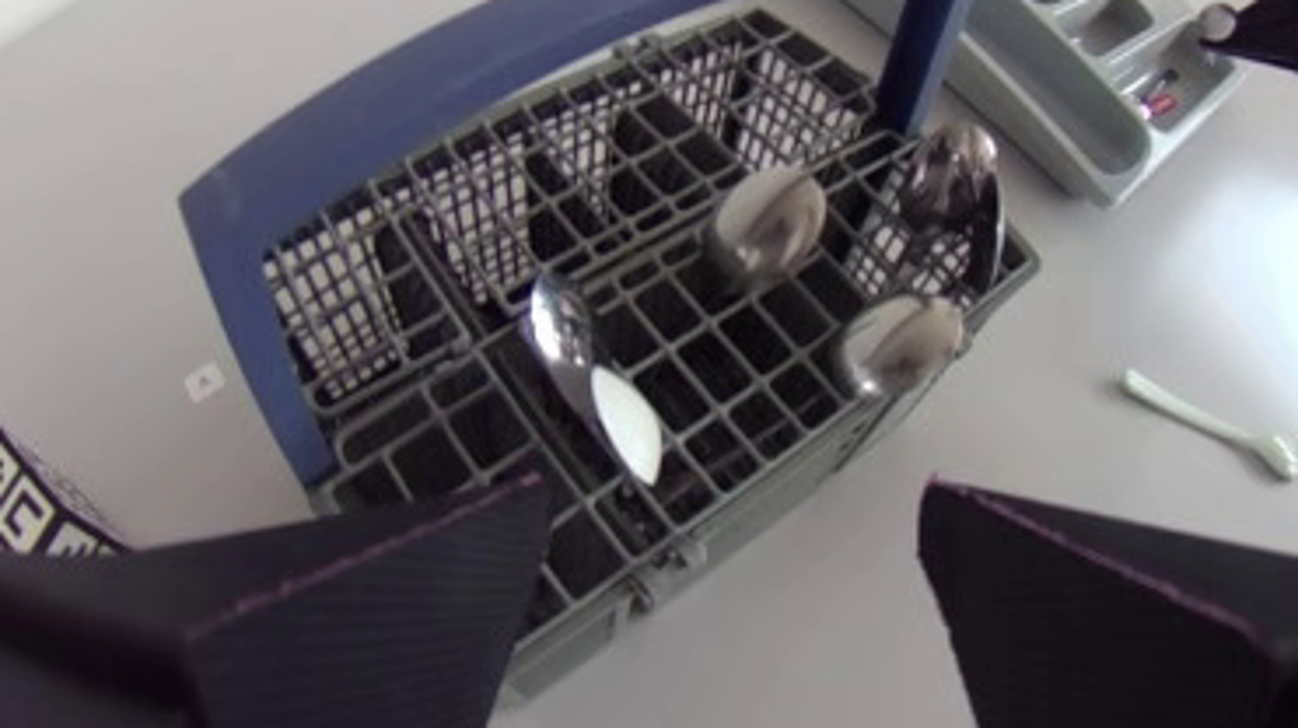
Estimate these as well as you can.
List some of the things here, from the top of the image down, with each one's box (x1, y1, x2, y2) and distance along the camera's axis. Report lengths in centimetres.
metal spoon: [896, 122, 1004, 294], 22.9 cm
metal spoon: [703, 164, 829, 294], 21.3 cm
metal spoon: [833, 290, 966, 399], 20.7 cm

